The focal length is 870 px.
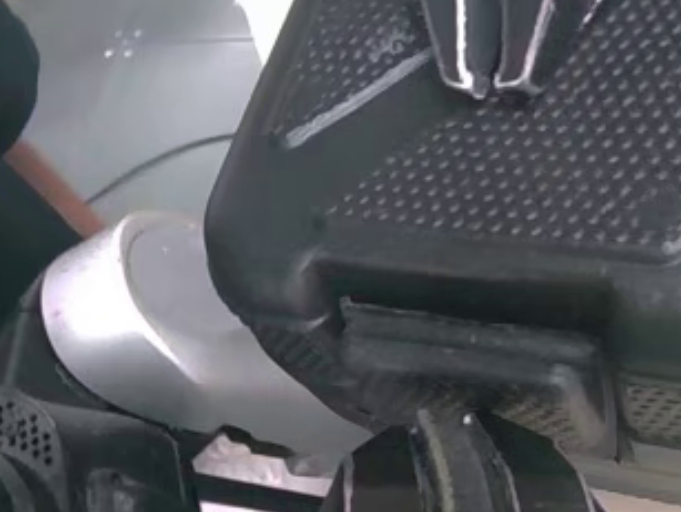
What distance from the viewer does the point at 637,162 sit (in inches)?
3.25

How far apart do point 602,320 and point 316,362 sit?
0.037 m

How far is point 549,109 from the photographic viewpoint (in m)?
0.089

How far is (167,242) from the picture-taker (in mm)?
345

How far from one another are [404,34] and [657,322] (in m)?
0.046

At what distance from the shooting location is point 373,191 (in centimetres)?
9.6

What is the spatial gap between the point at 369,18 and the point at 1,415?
18.4cm

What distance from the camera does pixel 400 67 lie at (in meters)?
0.101

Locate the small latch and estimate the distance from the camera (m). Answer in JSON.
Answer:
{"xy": [471, 360], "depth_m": 0.091}

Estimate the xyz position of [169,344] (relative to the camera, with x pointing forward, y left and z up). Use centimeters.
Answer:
(31.5, 6.1, -3.2)

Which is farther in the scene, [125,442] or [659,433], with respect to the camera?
[125,442]

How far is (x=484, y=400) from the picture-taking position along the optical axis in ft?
0.309

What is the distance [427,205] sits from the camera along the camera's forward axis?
92mm

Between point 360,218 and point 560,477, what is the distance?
36 millimetres

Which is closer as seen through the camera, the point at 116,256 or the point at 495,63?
the point at 495,63

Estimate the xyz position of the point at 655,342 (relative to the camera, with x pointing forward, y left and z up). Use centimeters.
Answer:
(7.8, -2.9, -0.8)

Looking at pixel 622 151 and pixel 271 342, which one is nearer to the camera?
pixel 622 151

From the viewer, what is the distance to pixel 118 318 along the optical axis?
1.039ft
